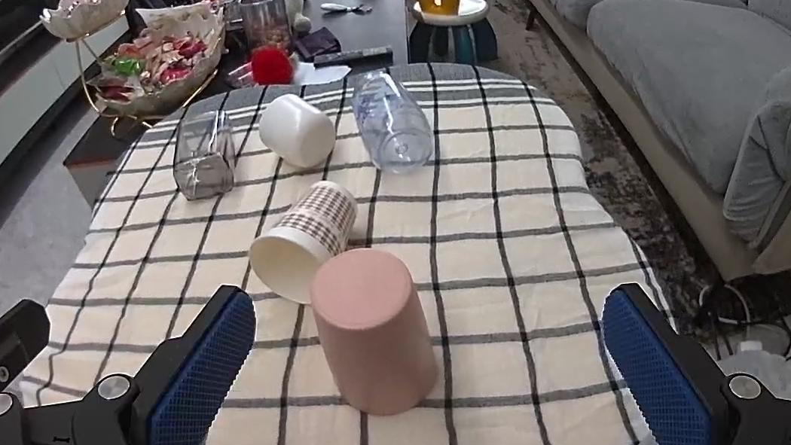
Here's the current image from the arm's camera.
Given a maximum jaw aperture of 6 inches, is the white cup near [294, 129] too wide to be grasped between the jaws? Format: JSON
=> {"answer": false}
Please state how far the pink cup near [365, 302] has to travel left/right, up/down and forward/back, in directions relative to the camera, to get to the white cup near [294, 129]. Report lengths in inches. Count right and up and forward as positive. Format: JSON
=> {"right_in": -4.2, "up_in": 4.4, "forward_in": 9.2}
